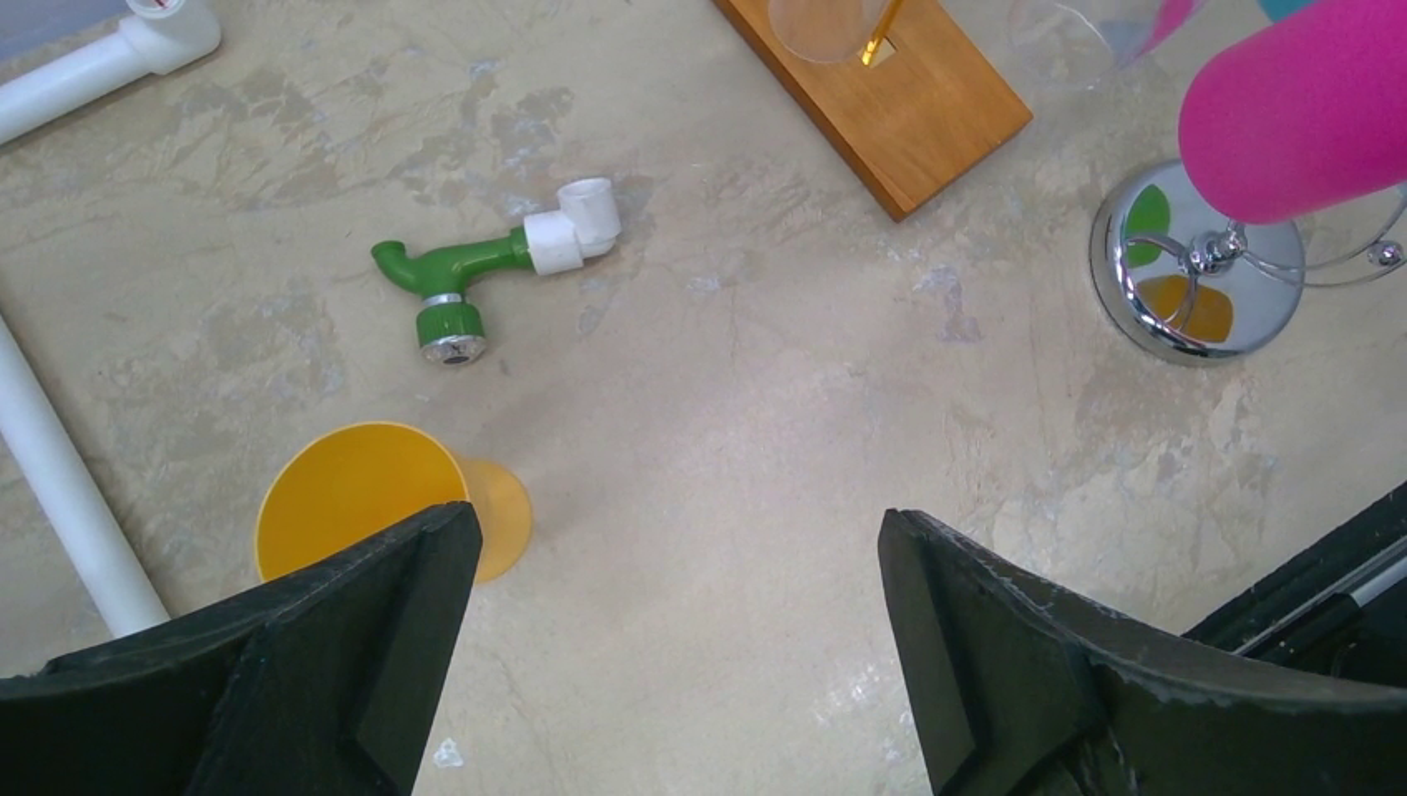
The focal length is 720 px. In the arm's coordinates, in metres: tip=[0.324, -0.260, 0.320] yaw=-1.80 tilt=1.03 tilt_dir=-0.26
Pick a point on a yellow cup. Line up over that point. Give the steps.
Yellow cup: pixel (374, 473)
Where the gripper would land: (667, 534)
Gap right in the picture ≈ -0.132 m
Gap up in the picture ≈ 0.024 m
Picture right, in the arm's axes = (cos(yaw), sin(yaw)) = (cos(-1.80), sin(-1.80)) = (-0.227, -0.974)
Picture up, in the arm's axes = (-sin(yaw), cos(yaw)) = (0.974, -0.227)
Move = gap right · picture right + gap up · picture up = -0.132 · (-0.227, -0.974) + 0.024 · (0.974, -0.227) = (0.053, 0.123) m
Goal = tip + move = (0.324, -0.260) + (0.053, 0.123) = (0.377, -0.137) m
Length of the move = √(0.053² + 0.123²) = 0.134 m
Lined up to begin with (within 0.02 m)? 0.134 ≥ 0.02, so no
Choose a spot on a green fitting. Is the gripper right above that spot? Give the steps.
Green fitting: pixel (437, 274)
Where the gripper would land: (667, 534)
Gap right in the picture ≈ -0.143 m
Gap up in the picture ≈ 0.151 m
Picture right, in the arm's axes = (cos(yaw), sin(yaw)) = (cos(-1.80), sin(-1.80)) = (-0.227, -0.974)
Picture up, in the arm's axes = (-sin(yaw), cos(yaw)) = (0.974, -0.227)
Move = gap right · picture right + gap up · picture up = -0.143 · (-0.227, -0.974) + 0.151 · (0.974, -0.227) = (0.180, 0.105) m
Goal = tip + move = (0.324, -0.260) + (0.180, 0.105) = (0.504, -0.155) m
Length of the move = √(0.180² + 0.105²) = 0.208 m
Lined up (within 0.02 m)? 0.208 ≥ 0.02, so no
